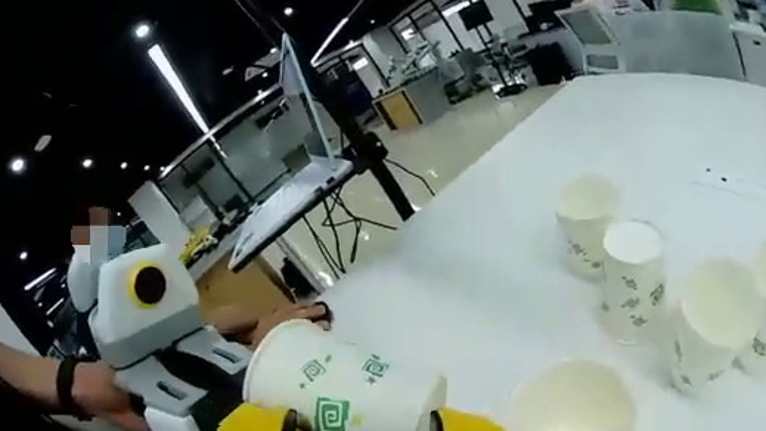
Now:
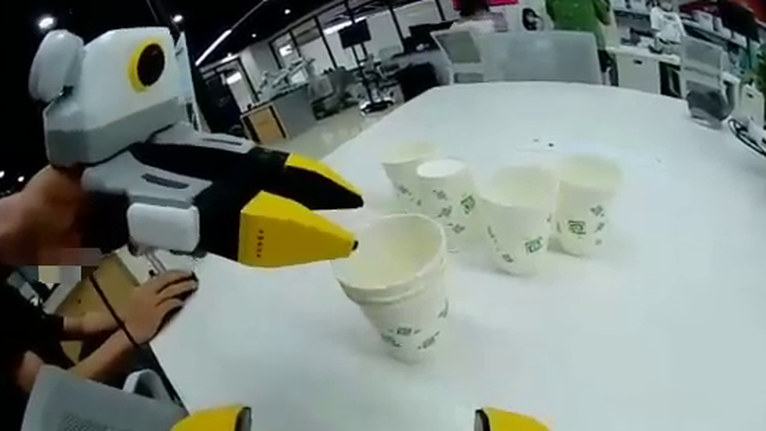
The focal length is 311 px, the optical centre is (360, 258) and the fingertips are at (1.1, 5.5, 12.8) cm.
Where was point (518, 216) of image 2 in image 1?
[713, 351]
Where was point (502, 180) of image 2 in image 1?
[700, 282]
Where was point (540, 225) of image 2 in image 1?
[730, 358]
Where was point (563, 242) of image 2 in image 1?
[741, 359]
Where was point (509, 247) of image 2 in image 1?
[692, 372]
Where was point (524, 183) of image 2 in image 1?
[723, 292]
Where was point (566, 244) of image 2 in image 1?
[744, 361]
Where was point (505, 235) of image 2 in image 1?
[692, 360]
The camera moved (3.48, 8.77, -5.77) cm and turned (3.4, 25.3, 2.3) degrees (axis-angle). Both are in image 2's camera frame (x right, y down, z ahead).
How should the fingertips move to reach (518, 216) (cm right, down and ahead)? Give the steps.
In image 1: (713, 351)
Lens distortion: too large to triangulate
Depth by eye ~ 21.6 cm
Right of the camera ~ 12.2 cm
Down from the camera ~ -3.3 cm
From the fingertips = (right, down, depth) - fingertips = (12.2, -3.3, 21.6) - (1.1, 5.5, 12.8) = (11.1, -8.8, 8.8) cm
Between the fingers? no
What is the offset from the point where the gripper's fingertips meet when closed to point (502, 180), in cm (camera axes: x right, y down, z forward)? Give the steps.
In image 1: (700, 282)
Lens distortion: too large to triangulate
Depth by eye ~ 24.8 cm
Right of the camera ~ 12.6 cm
Down from the camera ~ -6.9 cm
From the fingertips = (right, down, depth) - fingertips = (12.6, -6.9, 24.8) - (1.1, 5.5, 12.8) = (11.5, -12.4, 12.0) cm
Between the fingers? no
